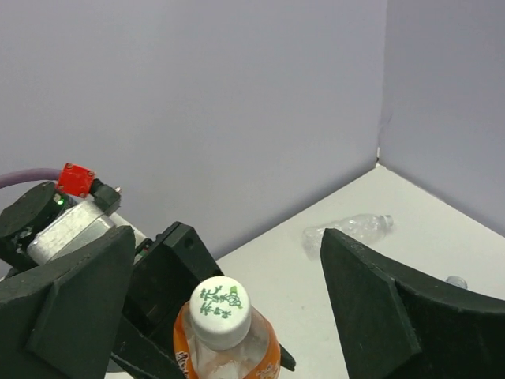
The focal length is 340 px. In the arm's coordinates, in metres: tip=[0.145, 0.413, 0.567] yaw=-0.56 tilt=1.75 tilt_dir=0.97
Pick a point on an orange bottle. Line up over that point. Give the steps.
Orange bottle: at (225, 341)
Spot straight below the gripper: (255, 323)
Offset right in the picture ~ -0.011 m
Offset up in the picture ~ -0.024 m
Picture right, in the arm's axes = (cos(yaw), sin(yaw)) = (cos(-0.56), sin(-0.56)) = (0.847, -0.531)
Picture up, in the arm's axes = (-sin(yaw), cos(yaw)) = (0.531, 0.847)
Move = offset right * picture right + offset up * picture up = -0.011 * (0.847, -0.531) + (-0.024) * (0.531, 0.847) = (-0.022, -0.014) m
New position = tip + move = (0.145, 0.413) + (-0.022, -0.014) = (0.123, 0.399) m
Length of the move = sqrt((-0.022)**2 + (-0.014)**2) = 0.026 m
Lined up before moving (within 0.02 m)? 0.026 >= 0.02, so no
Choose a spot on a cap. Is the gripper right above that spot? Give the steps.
Cap: at (220, 311)
Spot straight below the gripper: (255, 323)
Offset right in the picture ~ -0.011 m
Offset up in the picture ~ -0.015 m (measured in the arm's xy plane; from this camera angle, the point appears above the landing spot)
Picture right, in the arm's axes = (cos(yaw), sin(yaw)) = (cos(-0.56), sin(-0.56)) = (0.847, -0.531)
Picture up, in the arm's axes = (-sin(yaw), cos(yaw)) = (0.531, 0.847)
Move = offset right * picture right + offset up * picture up = -0.011 * (0.847, -0.531) + (-0.015) * (0.531, 0.847) = (-0.017, -0.007) m
New position = tip + move = (0.145, 0.413) + (-0.017, -0.007) = (0.128, 0.406) m
Length of the move = sqrt((-0.017)**2 + (-0.007)**2) = 0.018 m
Lined up (within 0.02 m)? 0.018 < 0.02, so yes
